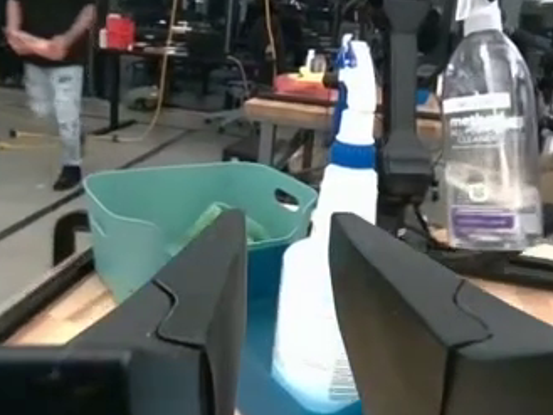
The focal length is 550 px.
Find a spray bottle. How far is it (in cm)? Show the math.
Position in the image: (488, 94)
Opposite edges: (442, 105), (535, 102)
Span in pixels = sqrt((535 - 442)^2 + (105 - 102)^2) = 93 px
Physical span ≈ 8.0 cm
Distance = focal length * physical span / span in pixels = 550 * 8.0 / 93 = 47.3 cm
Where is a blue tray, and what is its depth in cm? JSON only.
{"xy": [271, 412], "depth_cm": 42.8}
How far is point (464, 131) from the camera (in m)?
0.48
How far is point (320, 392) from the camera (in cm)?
40.3
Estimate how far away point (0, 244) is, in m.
2.69
